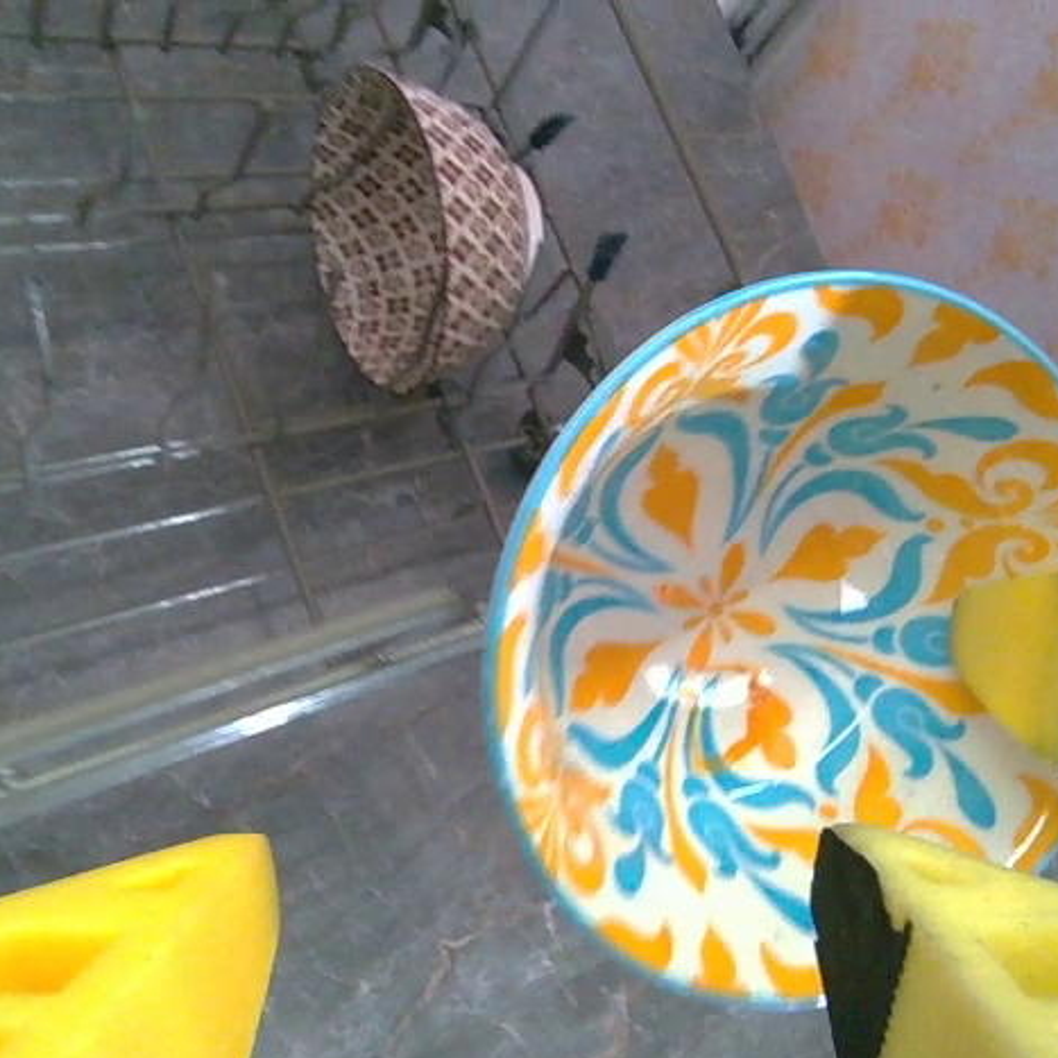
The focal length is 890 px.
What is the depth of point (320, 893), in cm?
33.4
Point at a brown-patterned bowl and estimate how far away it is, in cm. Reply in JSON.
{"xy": [402, 300], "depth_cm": 39.0}
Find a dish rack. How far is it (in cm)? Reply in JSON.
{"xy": [130, 531], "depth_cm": 34.6}
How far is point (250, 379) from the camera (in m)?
0.390
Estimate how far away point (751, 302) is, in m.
0.134
